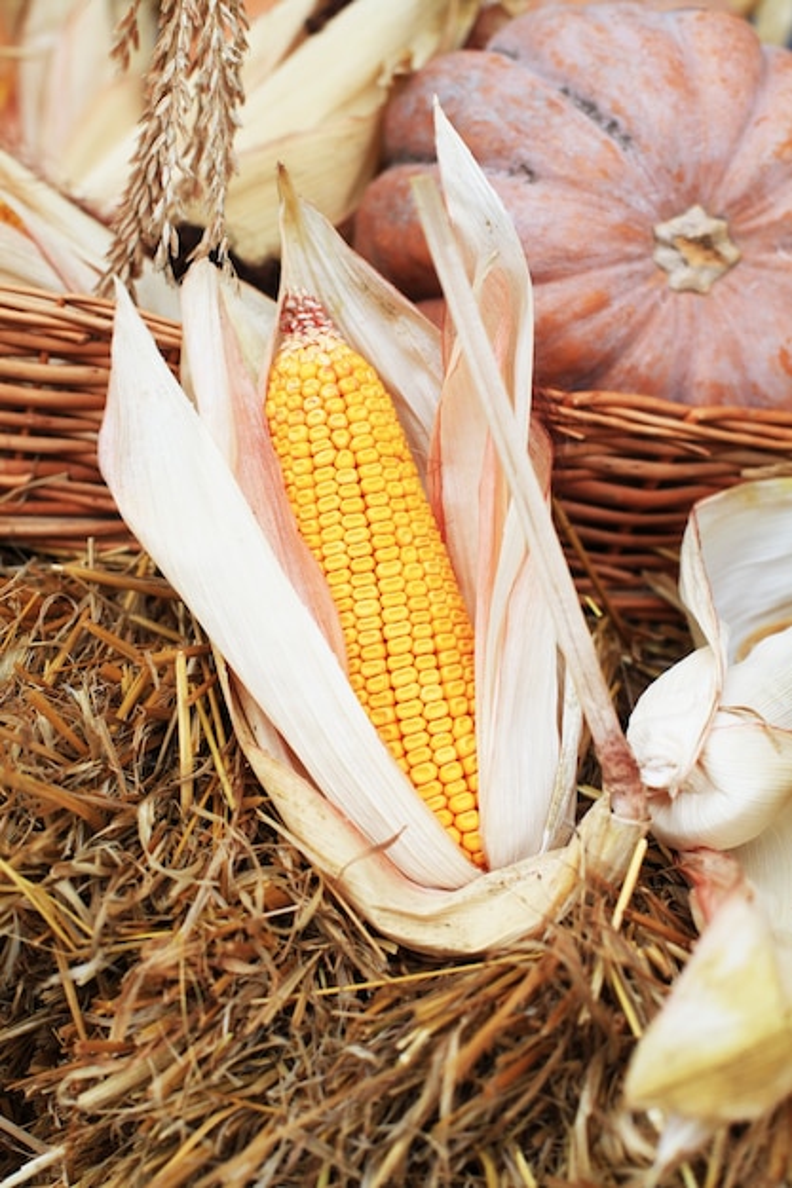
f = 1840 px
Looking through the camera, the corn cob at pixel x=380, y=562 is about five hundred ninety-six millimetres away.
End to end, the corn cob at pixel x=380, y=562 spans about one hundred ninety-five millimetres.
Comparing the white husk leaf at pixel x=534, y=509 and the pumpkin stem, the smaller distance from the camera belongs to the white husk leaf.
